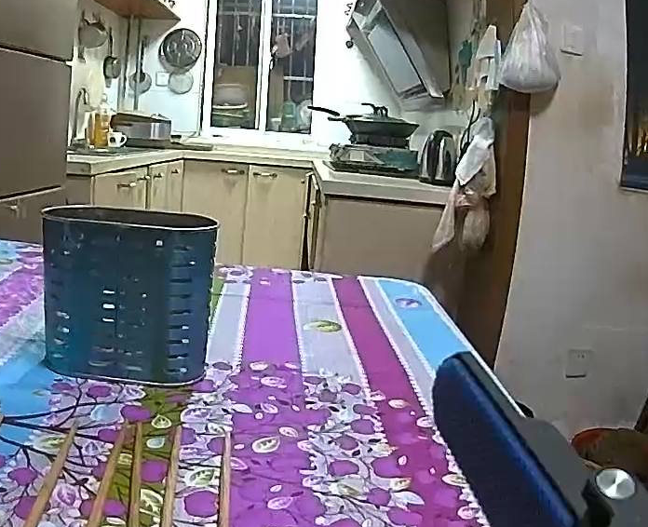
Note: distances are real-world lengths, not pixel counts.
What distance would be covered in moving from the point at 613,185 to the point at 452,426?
1.80 meters

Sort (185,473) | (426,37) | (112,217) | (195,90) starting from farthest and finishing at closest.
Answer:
(195,90)
(426,37)
(112,217)
(185,473)

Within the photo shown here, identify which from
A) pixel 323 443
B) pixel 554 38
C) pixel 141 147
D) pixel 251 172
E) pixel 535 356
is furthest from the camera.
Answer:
pixel 251 172

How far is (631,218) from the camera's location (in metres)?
1.67

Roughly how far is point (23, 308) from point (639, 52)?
1897 mm

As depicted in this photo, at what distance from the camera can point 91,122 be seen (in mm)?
2984

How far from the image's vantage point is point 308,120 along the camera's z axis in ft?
12.60

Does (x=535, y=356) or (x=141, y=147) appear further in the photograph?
(x=141, y=147)

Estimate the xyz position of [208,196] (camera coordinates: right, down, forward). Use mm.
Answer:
(-685, -395, 3329)

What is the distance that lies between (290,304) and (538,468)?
0.66 meters

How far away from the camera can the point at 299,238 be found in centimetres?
339.1

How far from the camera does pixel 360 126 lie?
249.1 centimetres

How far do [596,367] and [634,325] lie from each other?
7.59 inches

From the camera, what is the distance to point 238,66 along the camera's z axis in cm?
372.9

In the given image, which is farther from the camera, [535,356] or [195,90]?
[195,90]

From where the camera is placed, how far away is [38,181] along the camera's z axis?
1.30m

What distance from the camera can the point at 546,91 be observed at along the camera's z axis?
156.0 centimetres

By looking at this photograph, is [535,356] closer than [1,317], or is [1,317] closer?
[1,317]

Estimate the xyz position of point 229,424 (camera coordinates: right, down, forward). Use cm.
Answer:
(-7.0, 12.6, 43.0)

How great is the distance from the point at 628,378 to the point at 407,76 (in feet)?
5.59

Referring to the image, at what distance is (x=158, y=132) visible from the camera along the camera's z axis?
10.439ft

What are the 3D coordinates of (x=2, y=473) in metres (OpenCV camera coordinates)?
(-0.197, 0.141, 0.306)
